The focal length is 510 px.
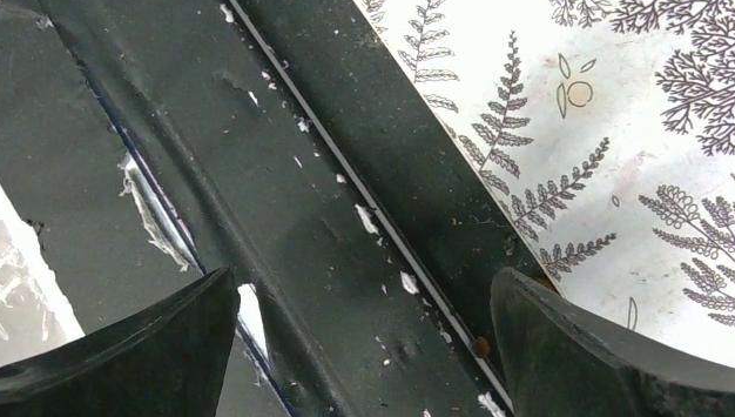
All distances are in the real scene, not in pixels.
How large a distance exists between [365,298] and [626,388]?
10.4 cm

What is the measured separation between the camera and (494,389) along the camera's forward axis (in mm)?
160

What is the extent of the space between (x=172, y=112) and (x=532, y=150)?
0.128 meters

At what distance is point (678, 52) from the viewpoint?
0.145 metres

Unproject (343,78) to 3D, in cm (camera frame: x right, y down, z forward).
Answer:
(-0.8, -4.5, 17.7)

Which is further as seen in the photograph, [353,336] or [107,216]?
[107,216]

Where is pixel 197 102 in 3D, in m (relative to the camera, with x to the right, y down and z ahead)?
(-0.062, -0.038, 0.184)

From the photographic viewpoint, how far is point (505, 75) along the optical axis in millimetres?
157

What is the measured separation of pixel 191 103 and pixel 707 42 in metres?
0.165

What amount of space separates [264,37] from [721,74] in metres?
0.145

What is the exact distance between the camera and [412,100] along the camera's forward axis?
0.563ft

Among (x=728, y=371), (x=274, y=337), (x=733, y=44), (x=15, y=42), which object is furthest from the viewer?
(x=15, y=42)

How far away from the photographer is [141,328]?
0.096 m

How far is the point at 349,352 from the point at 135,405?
0.302 ft

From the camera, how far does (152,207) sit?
18.7 centimetres

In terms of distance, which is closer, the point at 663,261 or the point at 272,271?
the point at 663,261

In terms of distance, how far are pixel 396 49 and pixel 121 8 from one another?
109 millimetres

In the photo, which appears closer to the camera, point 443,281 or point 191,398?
point 191,398

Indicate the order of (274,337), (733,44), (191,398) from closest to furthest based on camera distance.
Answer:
(191,398) < (733,44) < (274,337)

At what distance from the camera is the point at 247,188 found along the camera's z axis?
179 millimetres

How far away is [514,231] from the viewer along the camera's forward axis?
16.0 cm

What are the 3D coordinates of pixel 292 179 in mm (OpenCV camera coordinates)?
(-26, -10, 175)

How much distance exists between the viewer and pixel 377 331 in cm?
16.7
